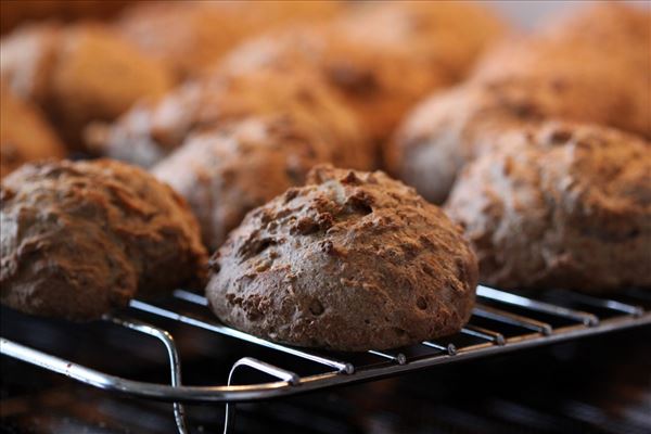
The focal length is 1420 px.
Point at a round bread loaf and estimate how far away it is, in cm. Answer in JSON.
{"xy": [228, 107], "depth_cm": 49.8}
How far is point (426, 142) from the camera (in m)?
0.517
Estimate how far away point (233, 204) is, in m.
0.446
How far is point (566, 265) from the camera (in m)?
0.422
